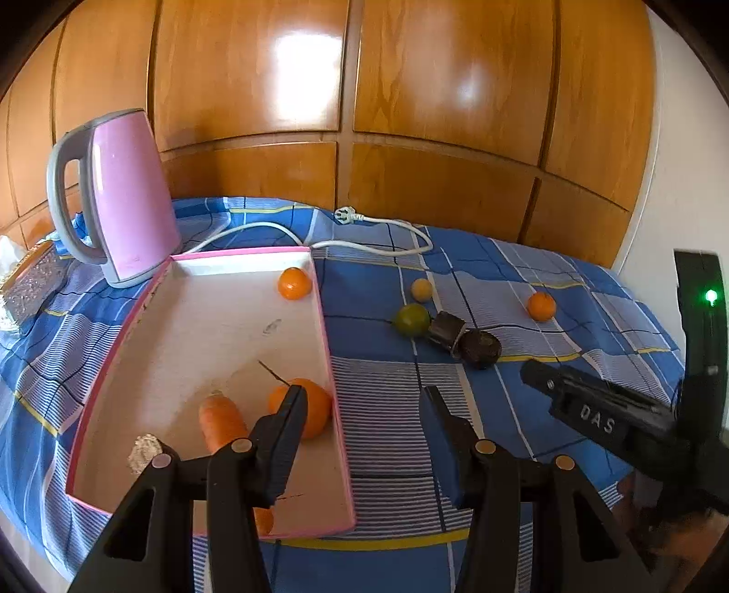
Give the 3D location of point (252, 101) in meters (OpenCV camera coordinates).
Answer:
(-0.184, -0.364, 0.342)

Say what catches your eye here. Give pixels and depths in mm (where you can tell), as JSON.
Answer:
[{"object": "stemmed tangerine", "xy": [315, 405]}, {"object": "small orange", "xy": [294, 283], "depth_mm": 273}, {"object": "carrot", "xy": [223, 424], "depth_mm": 143}, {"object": "pink kettle", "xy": [122, 200]}, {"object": "pink-rimmed tray", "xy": [321, 346]}, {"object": "silvery tissue box", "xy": [27, 283]}]

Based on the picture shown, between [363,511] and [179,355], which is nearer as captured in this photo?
[363,511]

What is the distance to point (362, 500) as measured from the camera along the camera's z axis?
143 mm

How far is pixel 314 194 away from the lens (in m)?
0.46

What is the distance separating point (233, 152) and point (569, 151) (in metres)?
0.66

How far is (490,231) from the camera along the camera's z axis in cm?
51.3

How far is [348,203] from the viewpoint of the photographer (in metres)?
0.48

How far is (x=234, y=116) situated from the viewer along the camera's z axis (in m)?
0.35

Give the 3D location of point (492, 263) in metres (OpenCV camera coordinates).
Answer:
(0.209, -0.085, 0.406)

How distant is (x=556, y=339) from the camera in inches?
11.12

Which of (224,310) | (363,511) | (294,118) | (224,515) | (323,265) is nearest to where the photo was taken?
(224,515)

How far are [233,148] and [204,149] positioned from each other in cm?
6.1

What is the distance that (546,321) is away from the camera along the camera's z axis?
309mm

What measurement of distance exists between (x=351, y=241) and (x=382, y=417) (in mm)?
276

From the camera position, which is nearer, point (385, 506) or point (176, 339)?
point (385, 506)

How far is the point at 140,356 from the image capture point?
196 millimetres

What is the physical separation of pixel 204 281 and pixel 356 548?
31.3 cm
